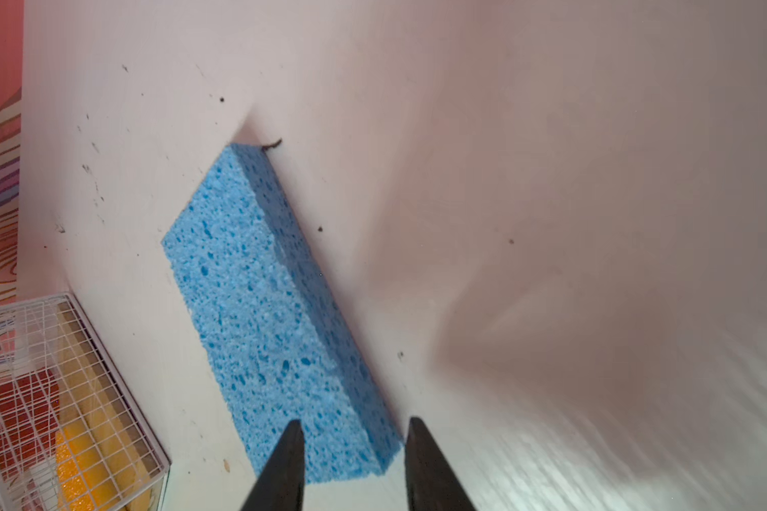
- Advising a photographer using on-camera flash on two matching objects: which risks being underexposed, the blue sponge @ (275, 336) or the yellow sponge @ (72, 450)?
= the yellow sponge
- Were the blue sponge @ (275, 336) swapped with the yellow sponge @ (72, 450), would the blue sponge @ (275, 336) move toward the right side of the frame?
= no
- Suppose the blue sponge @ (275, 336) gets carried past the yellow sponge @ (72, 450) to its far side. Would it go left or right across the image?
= left
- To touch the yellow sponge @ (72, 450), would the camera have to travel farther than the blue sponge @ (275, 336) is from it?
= yes
